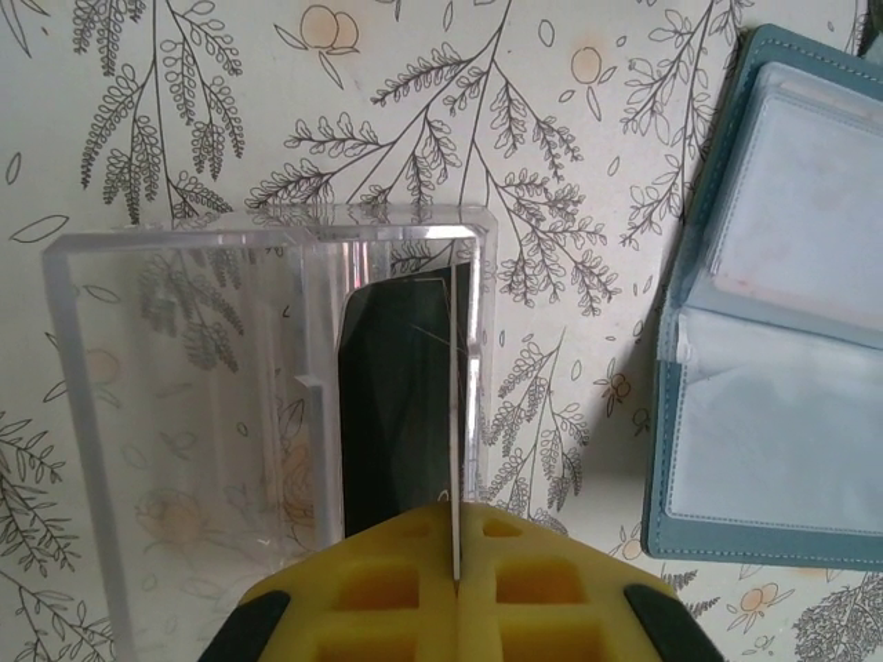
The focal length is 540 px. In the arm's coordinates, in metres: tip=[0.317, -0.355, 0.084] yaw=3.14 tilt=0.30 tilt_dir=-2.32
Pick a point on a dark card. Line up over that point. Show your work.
Dark card: at (396, 414)
Going straight down, the gripper lands at: (419, 431)
Error right in the image ~ -0.005 m
Error up in the image ~ 0.004 m
Image right, in the arm's axes = (cos(yaw), sin(yaw)) = (cos(3.14), sin(3.14)) = (-1.000, 0.002)
Image up, in the arm's axes = (-sin(yaw), cos(yaw)) = (-0.002, -1.000)
Move = error right * image right + error up * image up = -0.005 * (-1.000, 0.002) + 0.004 * (-0.002, -1.000) = (0.005, -0.004) m
Target = tip + move = (0.317, -0.355) + (0.005, -0.004) = (0.322, -0.359) m
Distance to move = sqrt(0.005**2 + (-0.004)**2) = 0.006 m
Lined up to begin with (within 0.02 m)? 0.006 < 0.02, so yes
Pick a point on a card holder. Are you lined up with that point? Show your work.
Card holder: at (773, 414)
Going straight down, the gripper lands at: (419, 431)
Error right in the image ~ 0.117 m
Error up in the image ~ -0.013 m (as if seen from straight overhead; perspective puts the point's pixel above the landing spot)
Image right, in the arm's axes = (cos(yaw), sin(yaw)) = (cos(3.14), sin(3.14)) = (-1.000, 0.002)
Image up, in the arm's axes = (-sin(yaw), cos(yaw)) = (-0.002, -1.000)
Move = error right * image right + error up * image up = 0.117 * (-1.000, 0.002) + (-0.013) * (-0.002, -1.000) = (-0.117, 0.013) m
Target = tip + move = (0.317, -0.355) + (-0.117, 0.013) = (0.200, -0.342) m
Distance to move = sqrt((-0.117)**2 + 0.013**2) = 0.118 m
Lined up (within 0.02 m)? 0.118 >= 0.02, so no
